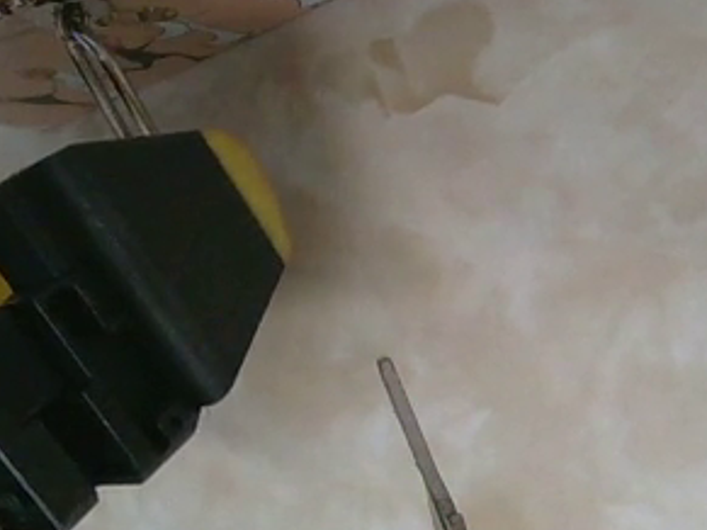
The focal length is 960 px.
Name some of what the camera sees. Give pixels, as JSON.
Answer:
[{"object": "thin key", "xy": [423, 453]}]

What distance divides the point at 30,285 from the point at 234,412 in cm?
10.3

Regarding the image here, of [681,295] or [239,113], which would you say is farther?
[239,113]

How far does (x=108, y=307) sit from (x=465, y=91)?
0.097 metres

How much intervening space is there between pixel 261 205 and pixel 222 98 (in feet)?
0.276

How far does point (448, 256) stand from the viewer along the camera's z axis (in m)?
0.233

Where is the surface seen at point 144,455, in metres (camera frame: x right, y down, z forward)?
(-0.041, 0.038, 0.195)

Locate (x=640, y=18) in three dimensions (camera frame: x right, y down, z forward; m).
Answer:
(0.061, -0.053, 0.199)

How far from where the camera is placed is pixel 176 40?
0.277 m

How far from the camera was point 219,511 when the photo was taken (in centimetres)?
28.8

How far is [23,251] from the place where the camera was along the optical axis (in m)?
0.192

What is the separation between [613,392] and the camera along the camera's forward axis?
20.1 cm

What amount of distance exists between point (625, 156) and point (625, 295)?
0.098 ft

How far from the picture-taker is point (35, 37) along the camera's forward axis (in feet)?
0.876

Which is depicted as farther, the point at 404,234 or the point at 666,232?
the point at 404,234

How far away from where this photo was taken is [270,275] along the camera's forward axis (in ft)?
0.709

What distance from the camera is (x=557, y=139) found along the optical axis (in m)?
0.212

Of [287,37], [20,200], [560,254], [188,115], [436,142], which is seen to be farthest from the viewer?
[188,115]
